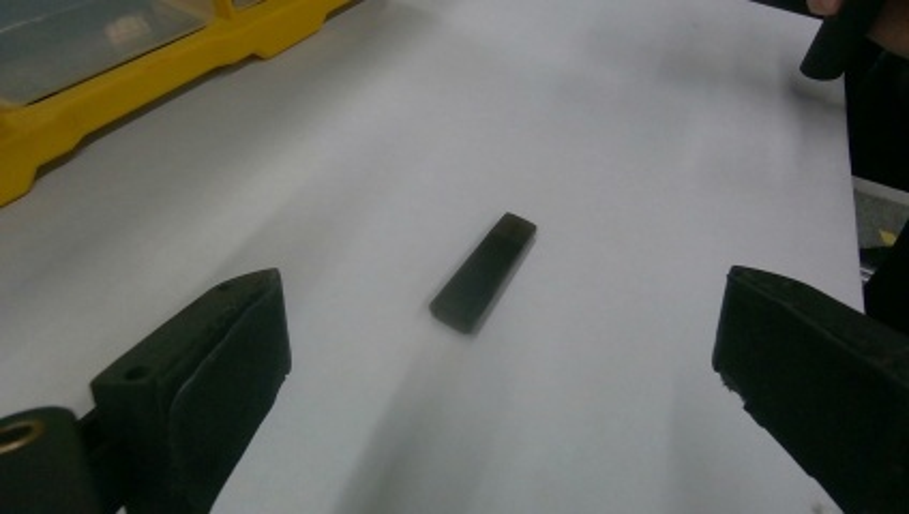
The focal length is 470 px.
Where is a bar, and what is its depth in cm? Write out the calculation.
Position in the image: (483, 270)
Edges: (468, 259), (504, 285)
Span in the image = √((504 - 468)² + (285 - 259)²) = 44 px
True span ≈ 1.8 cm
Depth = focal length × true span / span in the image = 470 × 1.8 / 44 = 19.2 cm
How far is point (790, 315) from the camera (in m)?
0.075
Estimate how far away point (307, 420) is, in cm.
15.1
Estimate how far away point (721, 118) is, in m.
0.290
